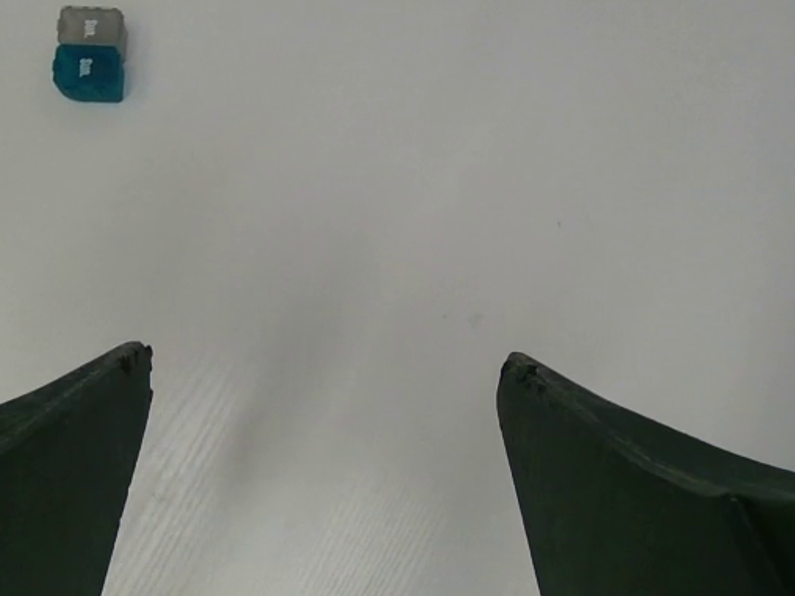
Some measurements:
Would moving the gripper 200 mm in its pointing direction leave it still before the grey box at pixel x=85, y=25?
Yes
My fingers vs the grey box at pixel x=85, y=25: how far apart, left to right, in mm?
155 mm to the left
